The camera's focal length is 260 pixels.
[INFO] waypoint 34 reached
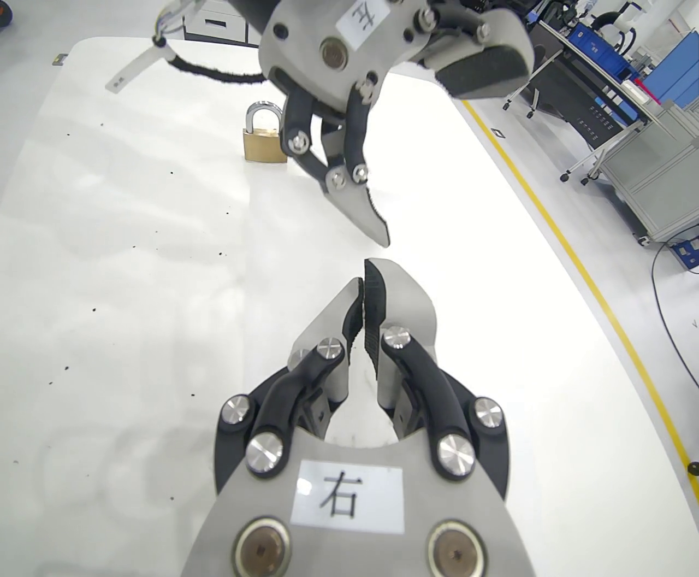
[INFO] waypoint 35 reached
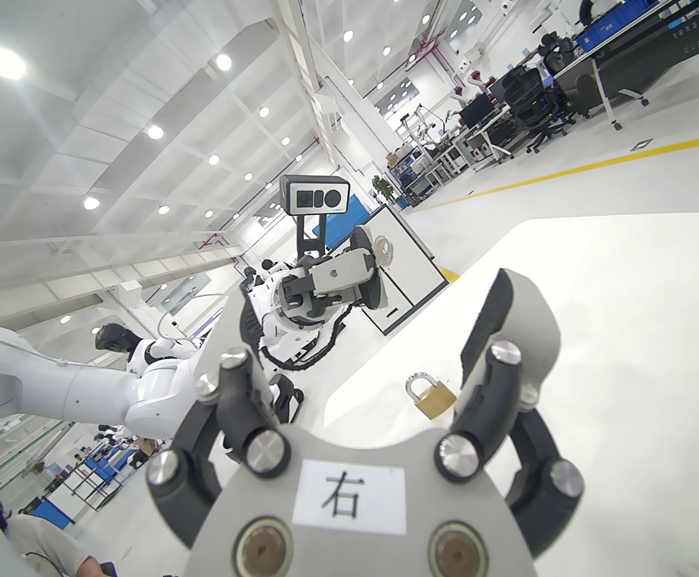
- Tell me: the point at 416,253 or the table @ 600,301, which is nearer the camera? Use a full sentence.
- Of the table @ 600,301 and the point at 416,253, the one nearer the lens is the table @ 600,301.
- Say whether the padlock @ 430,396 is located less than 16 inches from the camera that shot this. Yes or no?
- Yes
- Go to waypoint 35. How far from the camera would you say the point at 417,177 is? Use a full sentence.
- In camera coordinates, the point at 417,177 has a depth of 241.7 inches.
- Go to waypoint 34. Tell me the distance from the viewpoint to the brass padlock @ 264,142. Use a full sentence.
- From where the picture was taken, the brass padlock @ 264,142 is about 10.4 inches away.
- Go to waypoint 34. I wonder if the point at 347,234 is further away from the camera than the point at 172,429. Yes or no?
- Yes
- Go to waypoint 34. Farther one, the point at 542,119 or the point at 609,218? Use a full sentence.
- Of the point at 542,119 and the point at 609,218, the more remote from the camera is the point at 542,119.
